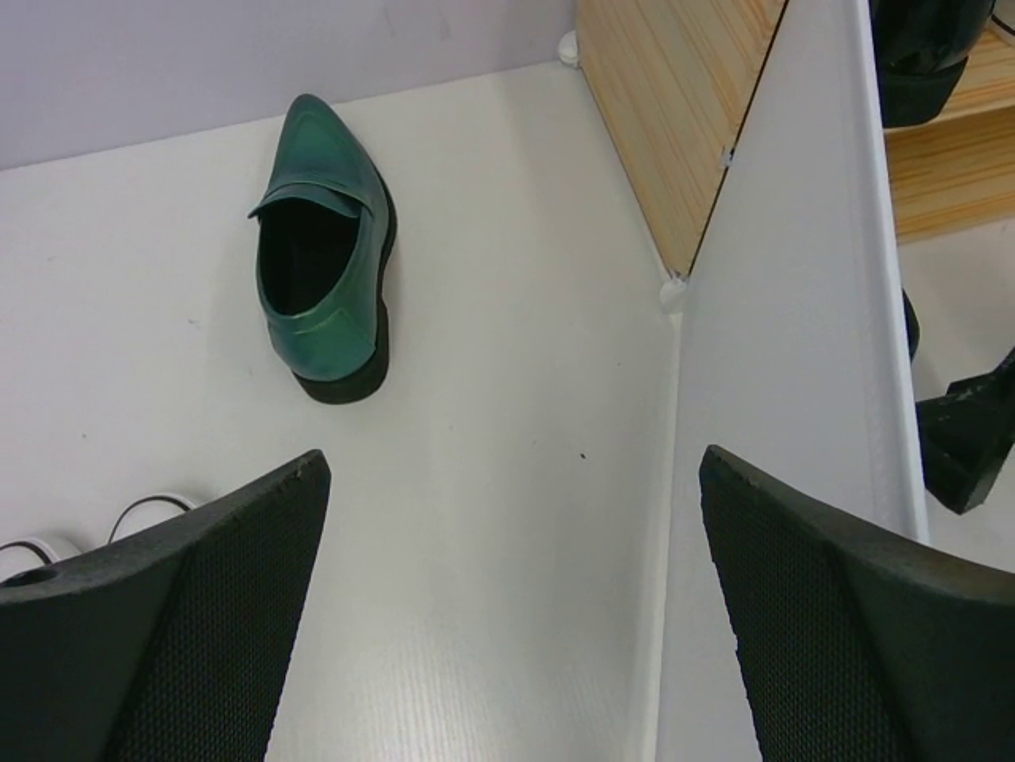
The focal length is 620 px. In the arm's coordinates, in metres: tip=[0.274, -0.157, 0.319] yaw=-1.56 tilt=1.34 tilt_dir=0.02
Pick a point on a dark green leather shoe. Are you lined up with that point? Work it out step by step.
Dark green leather shoe: pixel (325, 213)
Spot straight below the gripper: (528, 612)
Offset right in the picture ≈ -0.157 m
Offset up in the picture ≈ 0.289 m
Picture right, in the arm's axes = (cos(yaw), sin(yaw)) = (cos(-1.56), sin(-1.56)) = (0.011, -1.000)
Picture up, in the arm's axes = (-sin(yaw), cos(yaw)) = (1.000, 0.011)
Move = offset right × picture right + offset up × picture up = -0.157 × (0.011, -1.000) + 0.289 × (1.000, 0.011) = (0.287, 0.160) m
Goal = tip + move = (0.274, -0.157) + (0.287, 0.160) = (0.561, 0.003) m
Length of the move = √(0.287² + 0.160²) = 0.329 m
Lined up (within 0.02 m)? 0.329 ≥ 0.02, so no
